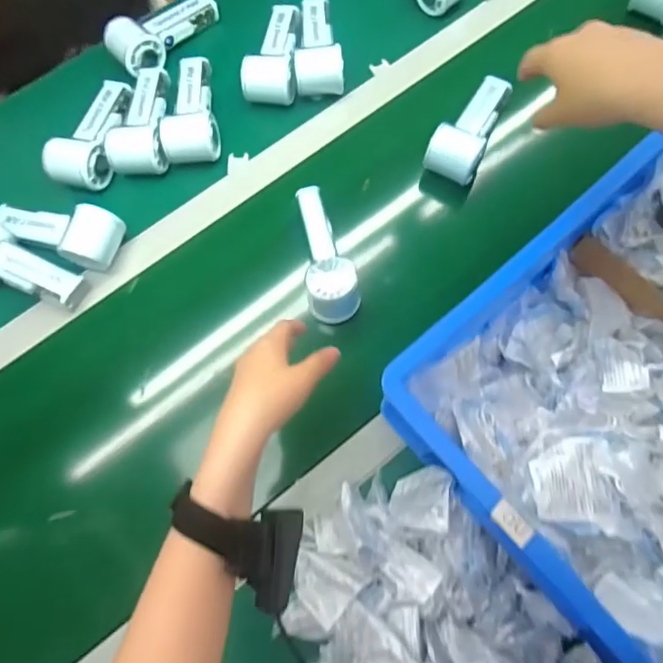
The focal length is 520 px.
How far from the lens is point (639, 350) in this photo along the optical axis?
0.49 m

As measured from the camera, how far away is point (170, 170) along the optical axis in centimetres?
66.0

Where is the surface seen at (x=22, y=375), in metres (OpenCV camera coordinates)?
(-0.398, 0.055, 0.679)

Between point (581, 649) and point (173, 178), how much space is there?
2.238 ft

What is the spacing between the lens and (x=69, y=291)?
23.15 inches

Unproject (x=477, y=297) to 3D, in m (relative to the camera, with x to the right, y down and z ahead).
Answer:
(0.123, -0.030, 0.434)

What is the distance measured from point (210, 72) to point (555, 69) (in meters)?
0.51

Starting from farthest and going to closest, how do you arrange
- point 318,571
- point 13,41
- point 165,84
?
point 13,41 > point 165,84 > point 318,571

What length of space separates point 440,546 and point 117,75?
73.9cm

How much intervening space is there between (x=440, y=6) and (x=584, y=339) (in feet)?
1.58

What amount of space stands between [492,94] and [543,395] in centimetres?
37.5

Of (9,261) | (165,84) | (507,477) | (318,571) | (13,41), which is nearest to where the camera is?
(507,477)

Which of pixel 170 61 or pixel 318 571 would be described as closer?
pixel 318 571

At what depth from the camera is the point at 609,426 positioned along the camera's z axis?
0.47m

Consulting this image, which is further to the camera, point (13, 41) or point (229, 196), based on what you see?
point (13, 41)

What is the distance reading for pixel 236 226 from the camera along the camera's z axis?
67.3 centimetres

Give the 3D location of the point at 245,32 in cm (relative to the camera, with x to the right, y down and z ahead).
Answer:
(-12.1, -42.3, 72.3)

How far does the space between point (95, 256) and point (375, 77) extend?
1.380 ft

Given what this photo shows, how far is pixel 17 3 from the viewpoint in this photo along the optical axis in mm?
842

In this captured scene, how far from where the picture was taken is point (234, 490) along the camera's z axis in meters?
0.35

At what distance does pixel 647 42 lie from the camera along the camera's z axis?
0.29 m

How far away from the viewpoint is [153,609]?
1.070 feet

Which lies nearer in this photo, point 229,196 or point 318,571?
point 318,571
